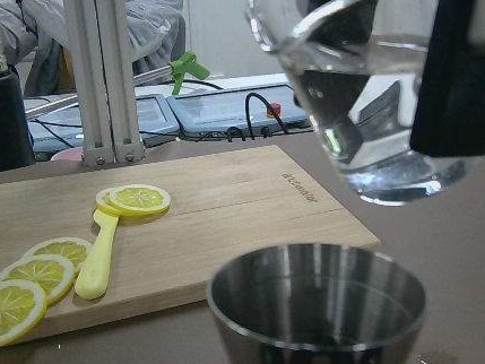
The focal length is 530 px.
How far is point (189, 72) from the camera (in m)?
1.203
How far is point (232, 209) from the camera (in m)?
0.500
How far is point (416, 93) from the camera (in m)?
0.138
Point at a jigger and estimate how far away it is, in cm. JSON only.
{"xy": [319, 321], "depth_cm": 23.2}
